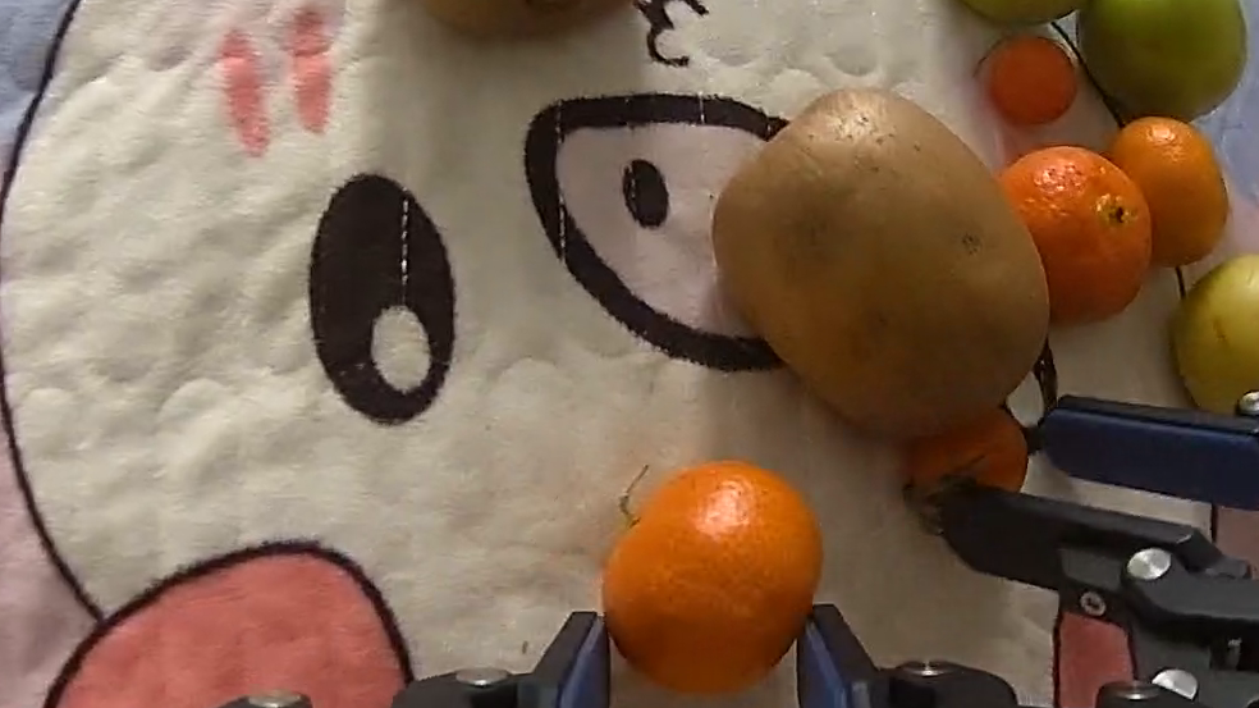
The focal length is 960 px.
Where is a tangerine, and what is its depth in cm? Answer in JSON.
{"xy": [714, 576], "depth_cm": 13.8}
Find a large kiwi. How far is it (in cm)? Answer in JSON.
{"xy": [880, 263], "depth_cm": 15.9}
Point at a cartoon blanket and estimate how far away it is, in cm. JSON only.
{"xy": [62, 275], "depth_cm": 14.9}
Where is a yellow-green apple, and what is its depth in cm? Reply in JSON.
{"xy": [1258, 333], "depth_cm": 20.0}
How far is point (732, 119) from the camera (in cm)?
20.1
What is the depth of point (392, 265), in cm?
17.0
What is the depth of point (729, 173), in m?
0.198
